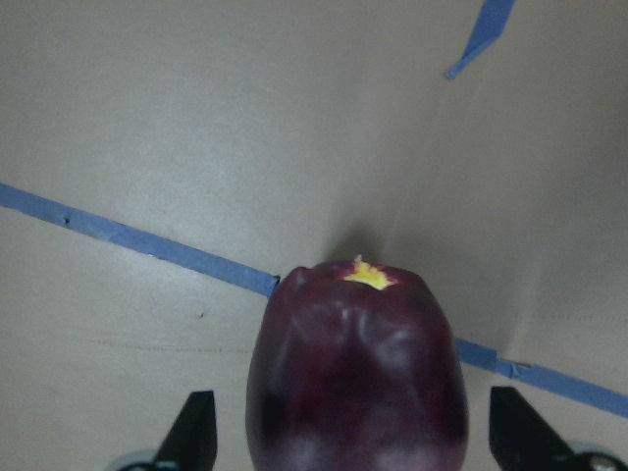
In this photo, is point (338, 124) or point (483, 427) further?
point (483, 427)

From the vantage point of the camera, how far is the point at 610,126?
16.2 cm

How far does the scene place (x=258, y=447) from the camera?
0.141 m

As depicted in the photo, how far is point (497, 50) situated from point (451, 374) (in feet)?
0.365

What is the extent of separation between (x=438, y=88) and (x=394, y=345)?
9.4cm

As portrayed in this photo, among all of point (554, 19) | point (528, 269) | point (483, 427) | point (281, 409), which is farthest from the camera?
point (483, 427)

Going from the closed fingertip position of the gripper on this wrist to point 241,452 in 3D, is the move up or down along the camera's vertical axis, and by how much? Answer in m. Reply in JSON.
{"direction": "down", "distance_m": 0.047}

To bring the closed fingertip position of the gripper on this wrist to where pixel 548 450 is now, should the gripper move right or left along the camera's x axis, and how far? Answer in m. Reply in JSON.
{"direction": "right", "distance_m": 0.044}

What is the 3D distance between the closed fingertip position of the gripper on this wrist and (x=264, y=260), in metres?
0.065

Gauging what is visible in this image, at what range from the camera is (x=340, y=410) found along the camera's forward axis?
0.128 m

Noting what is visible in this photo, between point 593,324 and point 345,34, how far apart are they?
14.8 centimetres

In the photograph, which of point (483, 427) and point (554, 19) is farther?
point (483, 427)

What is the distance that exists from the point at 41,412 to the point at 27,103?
15.0 cm

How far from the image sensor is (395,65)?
0.165m

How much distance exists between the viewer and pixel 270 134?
176 mm

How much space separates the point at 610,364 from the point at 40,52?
261 mm

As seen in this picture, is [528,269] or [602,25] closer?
[602,25]

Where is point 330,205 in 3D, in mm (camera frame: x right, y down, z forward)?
(6, -12, 181)

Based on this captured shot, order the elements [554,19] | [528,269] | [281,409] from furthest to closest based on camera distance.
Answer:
[528,269] > [554,19] > [281,409]

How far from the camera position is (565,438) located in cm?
19.8

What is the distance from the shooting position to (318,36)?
165mm

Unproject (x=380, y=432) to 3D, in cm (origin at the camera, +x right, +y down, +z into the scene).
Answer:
(1.8, 5.4, 12.6)

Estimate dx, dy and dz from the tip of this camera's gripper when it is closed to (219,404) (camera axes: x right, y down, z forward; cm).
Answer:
(-5.7, 2.1, 5.3)

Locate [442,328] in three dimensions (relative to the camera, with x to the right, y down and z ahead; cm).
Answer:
(3.9, 2.9, 14.1)

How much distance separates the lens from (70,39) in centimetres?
17.5

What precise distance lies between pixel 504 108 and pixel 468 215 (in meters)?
0.041

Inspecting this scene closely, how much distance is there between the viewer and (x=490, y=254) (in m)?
0.180
